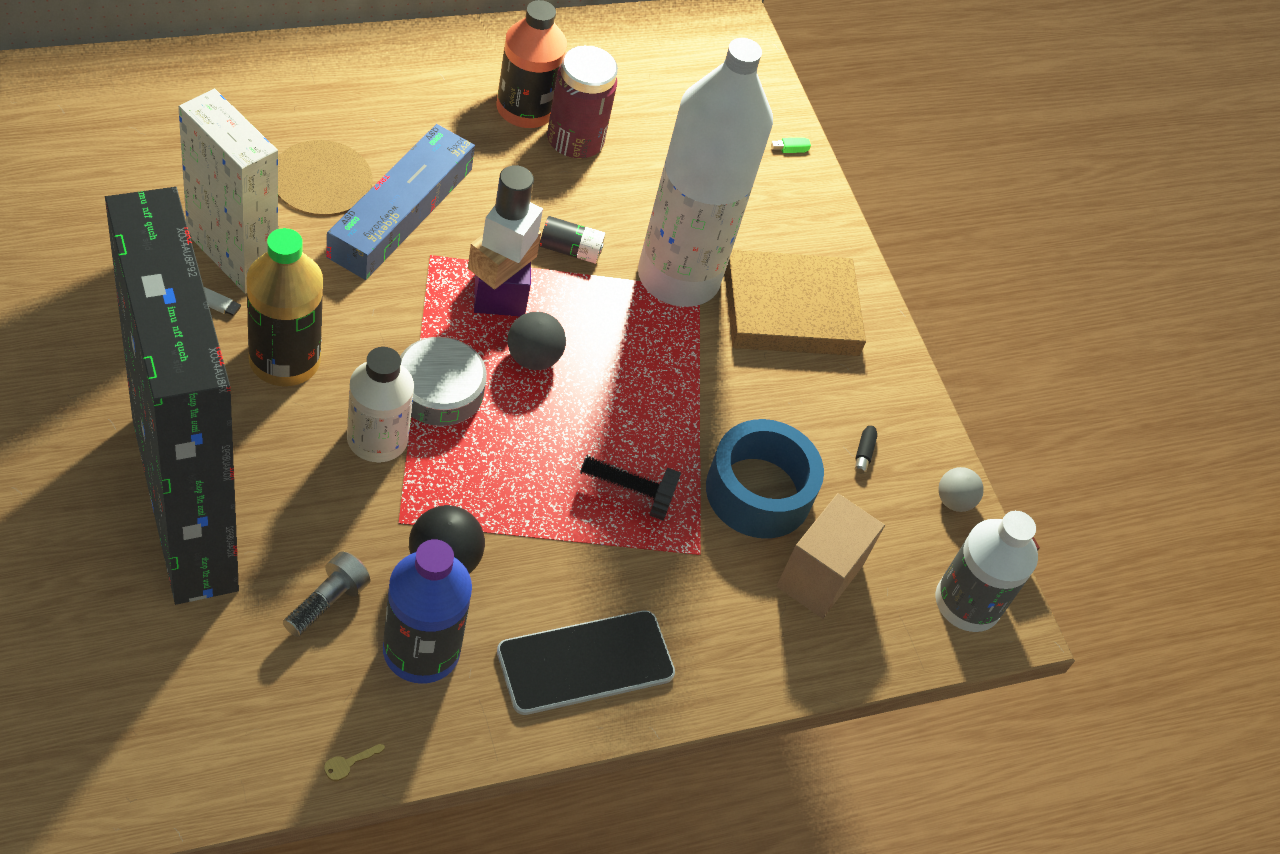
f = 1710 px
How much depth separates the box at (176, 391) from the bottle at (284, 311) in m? Approximately 0.29m
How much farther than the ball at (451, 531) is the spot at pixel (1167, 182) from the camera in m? Approximately 1.80m
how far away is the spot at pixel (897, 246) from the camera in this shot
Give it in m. Approximately 3.05m
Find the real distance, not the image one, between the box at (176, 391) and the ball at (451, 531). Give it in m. Approximately 0.32m
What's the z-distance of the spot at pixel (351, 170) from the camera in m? Approximately 1.77m
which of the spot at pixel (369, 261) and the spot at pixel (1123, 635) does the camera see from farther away The spot at pixel (1123, 635)
